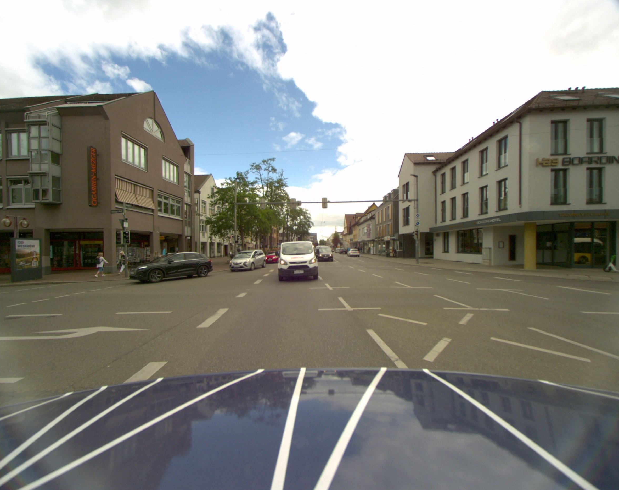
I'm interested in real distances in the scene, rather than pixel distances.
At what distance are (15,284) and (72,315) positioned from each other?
472 inches

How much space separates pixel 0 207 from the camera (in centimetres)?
1714

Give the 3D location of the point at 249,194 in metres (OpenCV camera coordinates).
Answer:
(-6.52, -5.36, 25.57)

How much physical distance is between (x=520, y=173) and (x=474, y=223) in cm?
466

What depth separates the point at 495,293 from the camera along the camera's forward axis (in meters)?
9.22

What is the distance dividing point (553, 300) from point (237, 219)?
26.0 metres

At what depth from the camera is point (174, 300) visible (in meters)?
8.34

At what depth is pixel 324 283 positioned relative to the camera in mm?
11814

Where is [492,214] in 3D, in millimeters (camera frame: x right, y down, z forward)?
(14644, -2431, 19573)

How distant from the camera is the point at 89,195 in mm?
15974

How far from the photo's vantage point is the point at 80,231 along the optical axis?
1808 cm

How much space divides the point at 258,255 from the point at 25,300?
13227 mm

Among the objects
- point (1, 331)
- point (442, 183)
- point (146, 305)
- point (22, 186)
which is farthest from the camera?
point (442, 183)

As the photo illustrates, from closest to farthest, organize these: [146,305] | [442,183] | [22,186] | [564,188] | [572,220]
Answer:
1. [146,305]
2. [572,220]
3. [564,188]
4. [22,186]
5. [442,183]

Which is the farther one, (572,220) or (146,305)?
(572,220)

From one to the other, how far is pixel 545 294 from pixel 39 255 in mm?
26316

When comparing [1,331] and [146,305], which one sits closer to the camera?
[1,331]

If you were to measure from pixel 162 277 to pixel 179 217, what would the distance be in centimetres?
1430

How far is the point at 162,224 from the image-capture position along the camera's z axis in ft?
73.4

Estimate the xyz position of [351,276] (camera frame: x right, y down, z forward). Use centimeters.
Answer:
(250, 188, 1429)

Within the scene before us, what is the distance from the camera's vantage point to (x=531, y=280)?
13656mm

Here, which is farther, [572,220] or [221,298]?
[572,220]

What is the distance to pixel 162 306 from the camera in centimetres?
750
